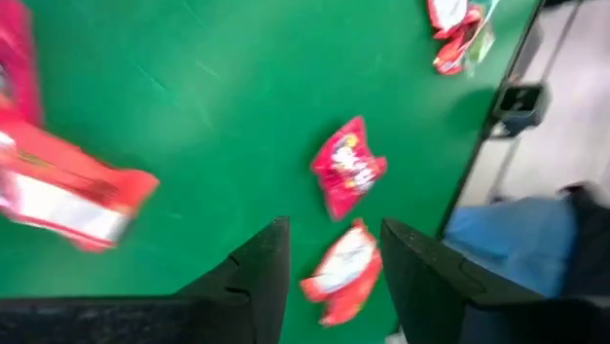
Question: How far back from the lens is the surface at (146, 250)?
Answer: 199 millimetres

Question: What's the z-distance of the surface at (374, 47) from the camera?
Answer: 276 millimetres

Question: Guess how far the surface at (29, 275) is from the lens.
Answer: 168 millimetres

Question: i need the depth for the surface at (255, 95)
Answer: 223 millimetres

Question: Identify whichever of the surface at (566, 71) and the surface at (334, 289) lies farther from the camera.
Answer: the surface at (566, 71)

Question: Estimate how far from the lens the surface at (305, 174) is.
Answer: 257 millimetres

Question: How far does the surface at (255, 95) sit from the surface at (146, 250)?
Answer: 125 millimetres

